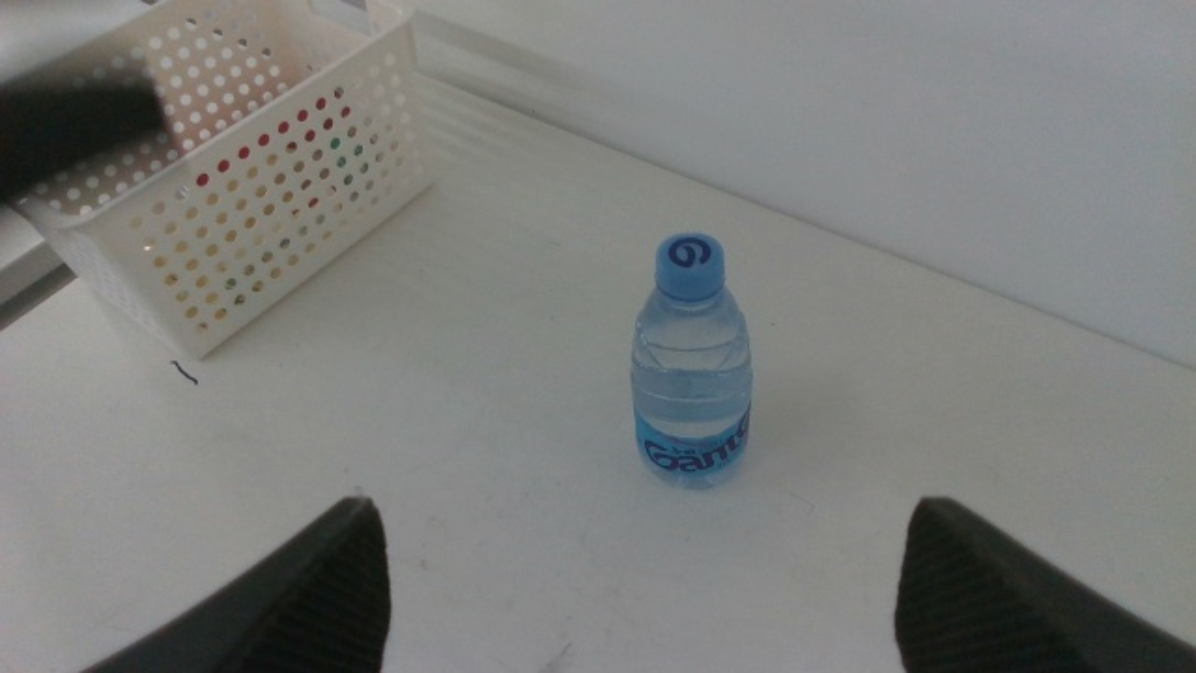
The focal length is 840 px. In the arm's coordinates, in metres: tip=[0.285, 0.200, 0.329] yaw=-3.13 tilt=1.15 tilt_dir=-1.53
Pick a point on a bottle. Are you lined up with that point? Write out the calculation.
Bottle: pixel (692, 384)
Where the gripper would land if lowered vertically: below the image
Offset right in the image ≈ 0.029 m
Offset up in the image ≈ 0.219 m
Image right, in the arm's axes = (cos(yaw), sin(yaw)) = (cos(-3.13), sin(-3.13)) = (-1.000, -0.012)
Image up, in the arm's axes = (-sin(yaw), cos(yaw)) = (0.012, -1.000)
Move = offset right * image right + offset up * image up = 0.029 * (-1.000, -0.012) + 0.219 * (0.012, -1.000) = (-0.026, -0.219) m
Target = tip + move = (0.285, 0.200) + (-0.026, -0.219) = (0.259, -0.019) m
Length of the move = sqrt((-0.026)^2 + (-0.219)^2) = 0.221 m
Lined up (within 0.02 m)? 0.221 >= 0.02, so no
